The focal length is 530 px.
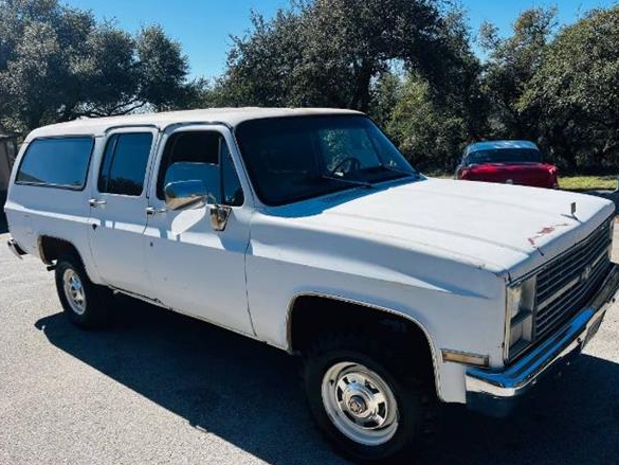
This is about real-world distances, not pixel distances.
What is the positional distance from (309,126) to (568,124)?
23.6 meters

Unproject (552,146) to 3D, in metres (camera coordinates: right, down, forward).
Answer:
(11.70, -4.12, 25.57)

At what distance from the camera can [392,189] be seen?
3.88 m

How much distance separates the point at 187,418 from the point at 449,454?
181 cm

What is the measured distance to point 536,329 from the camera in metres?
2.74

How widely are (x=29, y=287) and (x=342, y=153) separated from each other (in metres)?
5.56

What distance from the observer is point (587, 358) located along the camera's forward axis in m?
4.26

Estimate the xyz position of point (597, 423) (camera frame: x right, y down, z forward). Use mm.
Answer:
(1851, 1225, 3401)

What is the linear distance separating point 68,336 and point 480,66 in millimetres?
22436

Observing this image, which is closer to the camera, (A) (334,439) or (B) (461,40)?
(A) (334,439)

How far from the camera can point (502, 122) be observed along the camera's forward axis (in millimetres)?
25379

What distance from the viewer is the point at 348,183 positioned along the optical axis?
385 centimetres

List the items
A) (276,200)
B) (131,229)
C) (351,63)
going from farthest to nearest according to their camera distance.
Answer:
(351,63), (131,229), (276,200)

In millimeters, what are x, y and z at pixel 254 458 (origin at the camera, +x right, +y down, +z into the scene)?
(-341, 1395, 3272)

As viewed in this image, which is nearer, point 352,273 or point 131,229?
point 352,273

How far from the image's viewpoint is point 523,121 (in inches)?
981

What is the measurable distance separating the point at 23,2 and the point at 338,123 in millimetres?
25024

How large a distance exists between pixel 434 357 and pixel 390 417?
1.88 ft

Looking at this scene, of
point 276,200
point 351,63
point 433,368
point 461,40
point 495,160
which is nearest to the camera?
point 433,368

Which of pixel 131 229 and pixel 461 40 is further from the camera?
pixel 461 40

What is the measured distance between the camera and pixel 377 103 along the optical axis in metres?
24.6

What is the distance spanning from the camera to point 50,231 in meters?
5.36

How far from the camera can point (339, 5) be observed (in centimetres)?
1482
